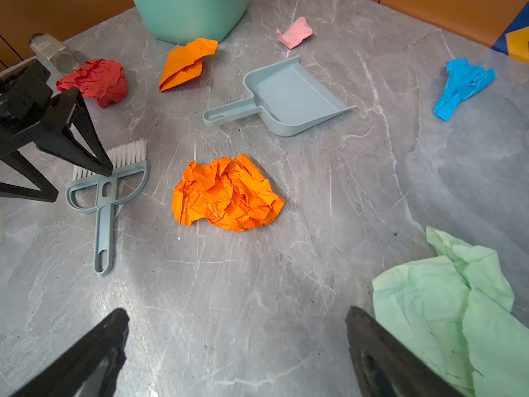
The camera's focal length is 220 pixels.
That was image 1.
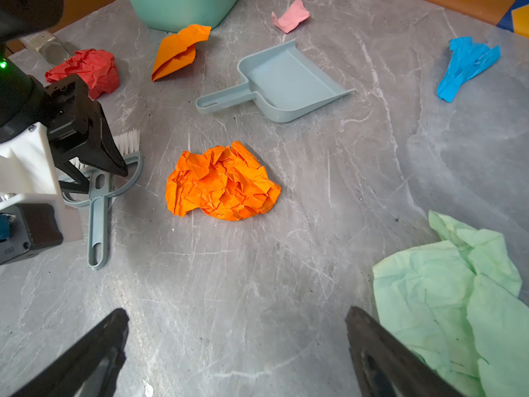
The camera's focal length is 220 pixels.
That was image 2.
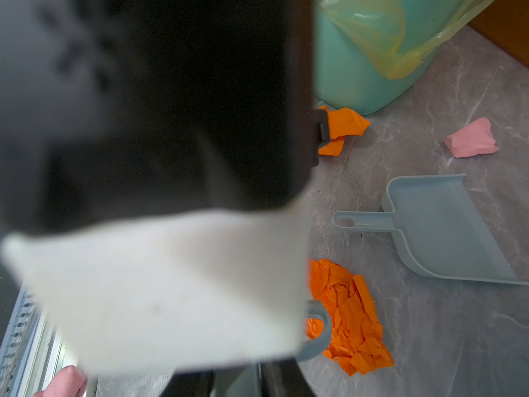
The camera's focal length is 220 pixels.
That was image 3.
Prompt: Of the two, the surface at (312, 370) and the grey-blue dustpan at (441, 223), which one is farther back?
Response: The grey-blue dustpan at (441, 223).

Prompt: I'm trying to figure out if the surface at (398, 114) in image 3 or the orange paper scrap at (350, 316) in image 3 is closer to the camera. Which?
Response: The orange paper scrap at (350, 316) in image 3.

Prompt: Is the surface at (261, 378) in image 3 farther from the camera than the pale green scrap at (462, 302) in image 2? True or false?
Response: False.

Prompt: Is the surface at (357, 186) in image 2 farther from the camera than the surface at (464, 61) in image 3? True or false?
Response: False.

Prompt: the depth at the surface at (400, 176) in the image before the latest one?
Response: Around 9.9in.

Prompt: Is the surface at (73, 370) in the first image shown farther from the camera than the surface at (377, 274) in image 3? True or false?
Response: False.

